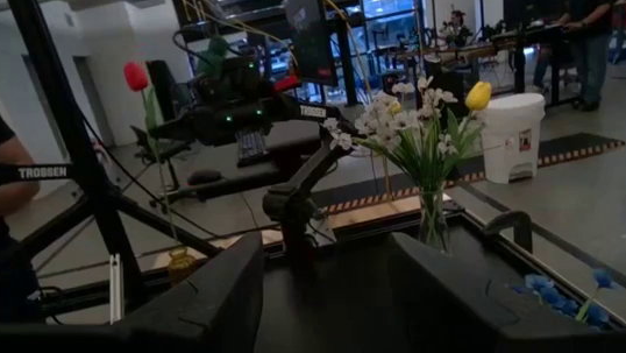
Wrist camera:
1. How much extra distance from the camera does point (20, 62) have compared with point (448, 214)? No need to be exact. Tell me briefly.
4.0 metres.
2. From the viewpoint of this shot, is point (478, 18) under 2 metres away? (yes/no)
no
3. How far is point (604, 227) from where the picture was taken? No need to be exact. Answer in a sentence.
The depth is 2.2 metres.
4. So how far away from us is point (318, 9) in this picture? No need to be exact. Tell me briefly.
1.2 metres.
